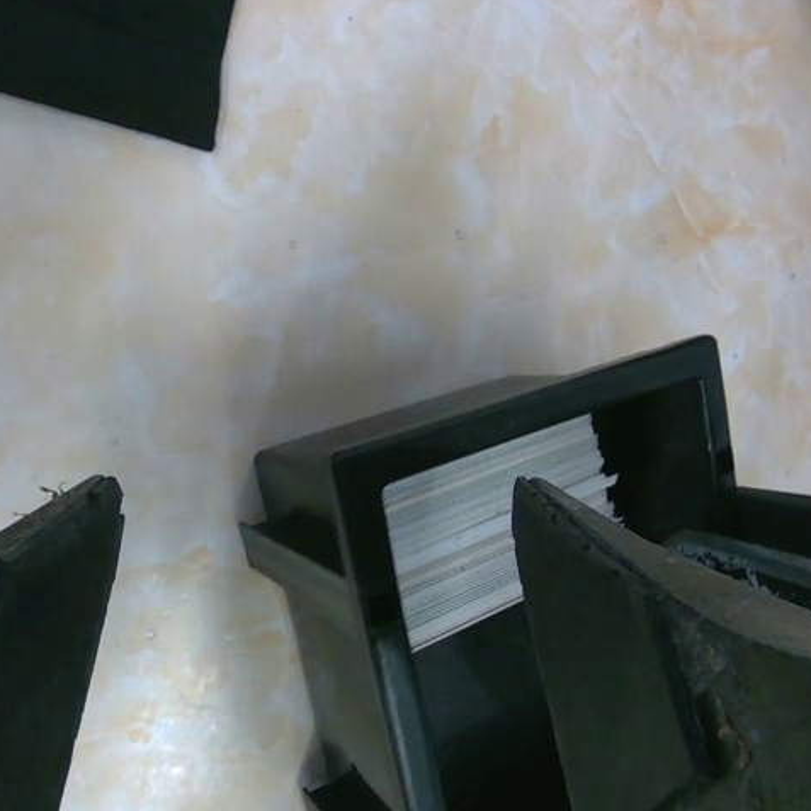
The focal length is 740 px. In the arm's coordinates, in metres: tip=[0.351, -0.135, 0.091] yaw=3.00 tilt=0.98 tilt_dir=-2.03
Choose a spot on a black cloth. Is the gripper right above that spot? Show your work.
Black cloth: at (99, 55)
Going straight down, the gripper lands at: (206, 477)
Gap right in the image ≈ -0.035 m
Gap up in the image ≈ 0.113 m
Image right, in the arm's axes = (cos(yaw), sin(yaw)) = (cos(3.00), sin(3.00)) = (-0.990, 0.141)
Image up, in the arm's axes = (-sin(yaw), cos(yaw)) = (-0.141, -0.990)
Move = gap right · image right + gap up · image up = -0.035 · (-0.990, 0.141) + 0.113 · (-0.141, -0.990) = (0.019, -0.117) m
Goal = tip + move = (0.351, -0.135) + (0.019, -0.117) = (0.370, -0.252) m
Length of the move = √(0.019² + (-0.117)²) = 0.119 m
Lined up (within 0.02 m)? 0.119 ≥ 0.02, so no
